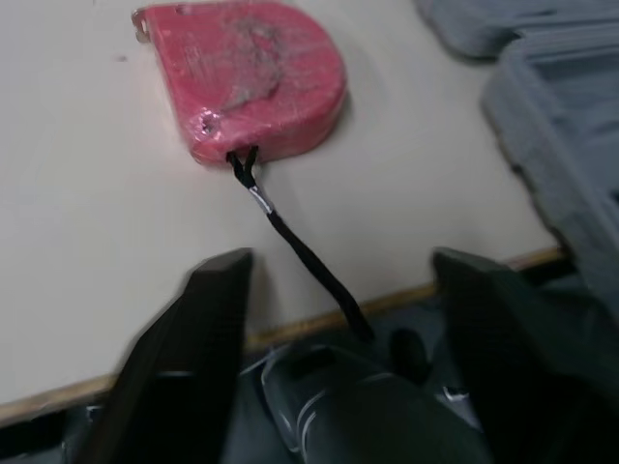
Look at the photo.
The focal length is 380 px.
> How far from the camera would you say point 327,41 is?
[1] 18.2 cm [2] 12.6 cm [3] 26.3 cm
2
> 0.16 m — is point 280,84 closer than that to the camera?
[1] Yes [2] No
1
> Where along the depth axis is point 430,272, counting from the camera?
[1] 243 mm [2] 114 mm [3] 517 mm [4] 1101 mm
2
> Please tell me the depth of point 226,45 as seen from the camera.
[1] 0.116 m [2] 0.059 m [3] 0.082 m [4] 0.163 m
1
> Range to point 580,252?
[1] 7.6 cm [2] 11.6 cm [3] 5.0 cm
2
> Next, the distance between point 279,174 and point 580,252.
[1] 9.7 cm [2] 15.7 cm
1
